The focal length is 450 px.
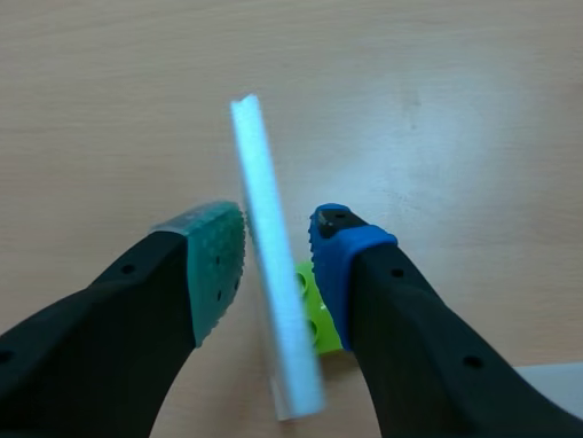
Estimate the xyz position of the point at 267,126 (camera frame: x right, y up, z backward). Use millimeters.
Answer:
(-11, 41, -202)

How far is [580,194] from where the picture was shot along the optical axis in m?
0.17

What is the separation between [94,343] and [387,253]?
0.06 m

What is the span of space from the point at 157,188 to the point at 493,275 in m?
0.14

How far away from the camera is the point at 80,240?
18.9cm

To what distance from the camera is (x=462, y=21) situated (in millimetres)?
216

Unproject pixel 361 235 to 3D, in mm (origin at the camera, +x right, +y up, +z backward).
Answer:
(16, -4, -100)

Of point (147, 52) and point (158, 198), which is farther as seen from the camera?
point (147, 52)

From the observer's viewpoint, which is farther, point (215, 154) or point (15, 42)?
point (15, 42)

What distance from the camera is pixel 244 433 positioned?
0.15 meters

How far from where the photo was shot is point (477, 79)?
0.662 ft

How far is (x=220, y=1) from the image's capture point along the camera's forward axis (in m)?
0.23

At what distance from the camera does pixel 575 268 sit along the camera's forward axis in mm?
164

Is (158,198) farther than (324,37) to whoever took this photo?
No

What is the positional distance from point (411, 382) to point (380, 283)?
1.9 cm

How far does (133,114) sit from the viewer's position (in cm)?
21.1

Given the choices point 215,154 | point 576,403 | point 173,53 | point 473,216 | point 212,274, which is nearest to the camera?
point 212,274

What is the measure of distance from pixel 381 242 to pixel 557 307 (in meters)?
0.10

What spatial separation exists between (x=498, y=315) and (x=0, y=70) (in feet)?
0.84

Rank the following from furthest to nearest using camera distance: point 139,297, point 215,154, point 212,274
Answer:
point 215,154
point 212,274
point 139,297

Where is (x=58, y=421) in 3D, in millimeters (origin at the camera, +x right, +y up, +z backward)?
(-33, -28, -65)

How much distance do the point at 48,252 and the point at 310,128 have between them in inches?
4.76

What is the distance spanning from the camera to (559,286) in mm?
162
